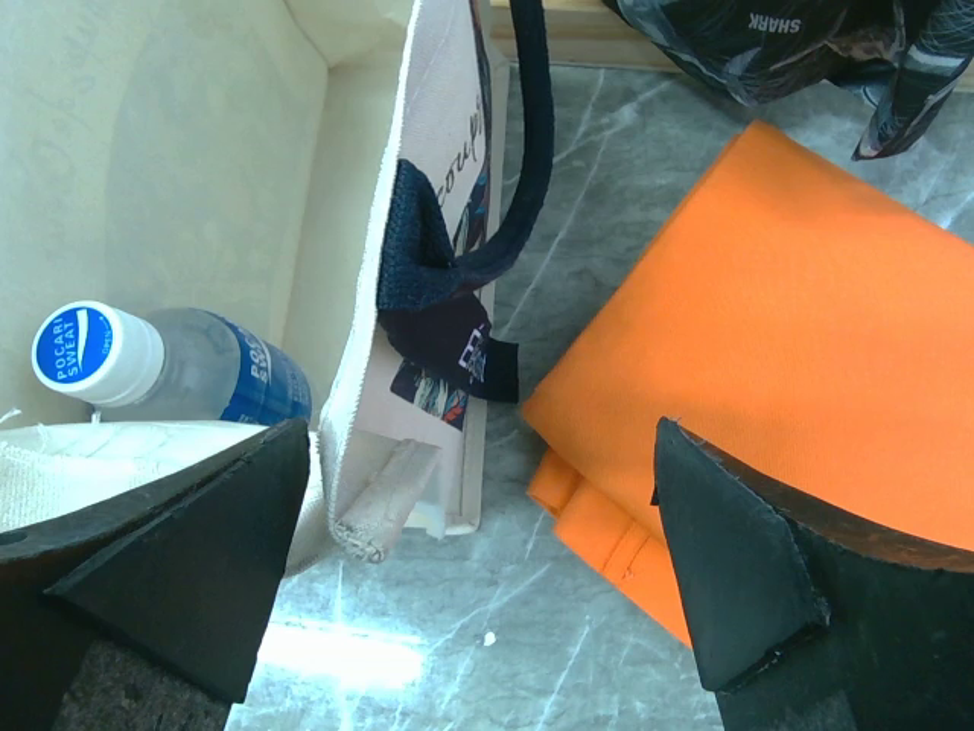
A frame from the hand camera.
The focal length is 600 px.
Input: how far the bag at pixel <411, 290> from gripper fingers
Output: 1.6 inches
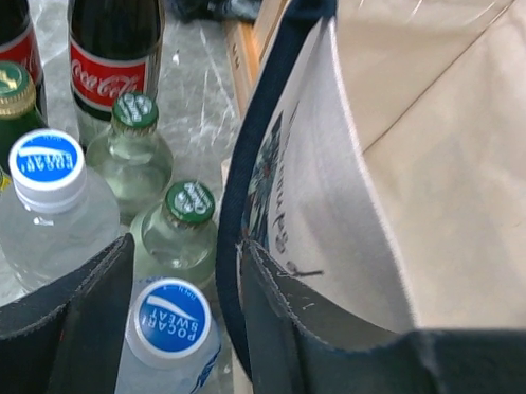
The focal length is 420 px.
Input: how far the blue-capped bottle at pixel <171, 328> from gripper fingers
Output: 1.1 inches
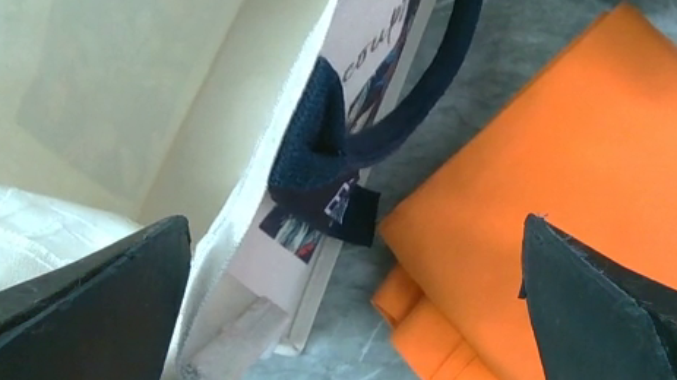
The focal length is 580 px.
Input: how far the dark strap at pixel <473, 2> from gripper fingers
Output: 6.0 inches
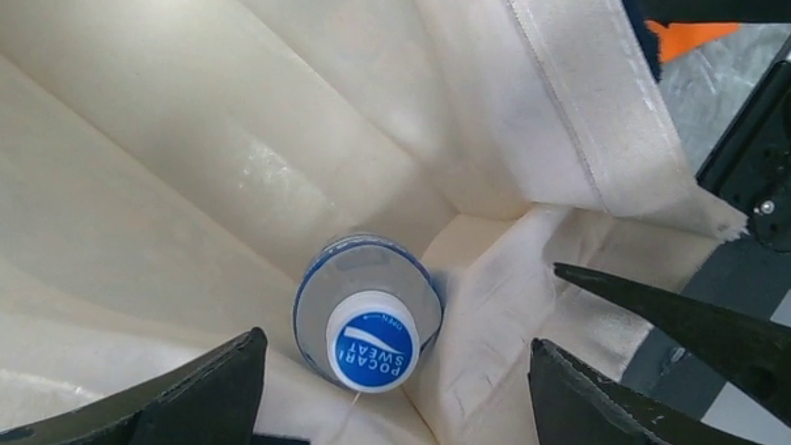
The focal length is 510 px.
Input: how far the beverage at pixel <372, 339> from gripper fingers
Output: 0.6 inches
